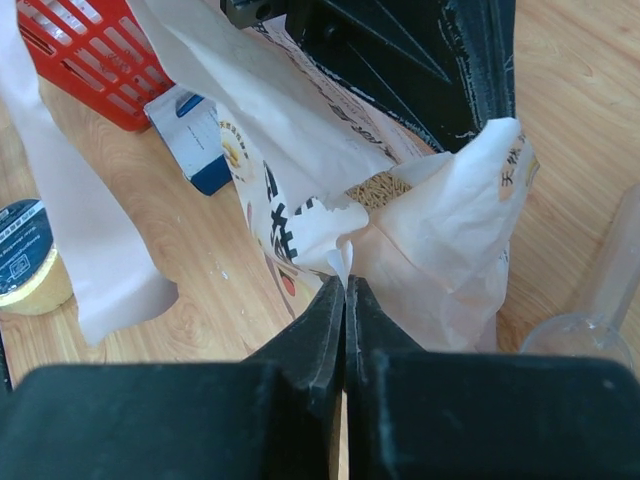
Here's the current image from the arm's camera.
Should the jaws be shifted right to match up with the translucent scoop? yep
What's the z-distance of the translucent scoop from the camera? Roughly 25.0 cm from the viewpoint.
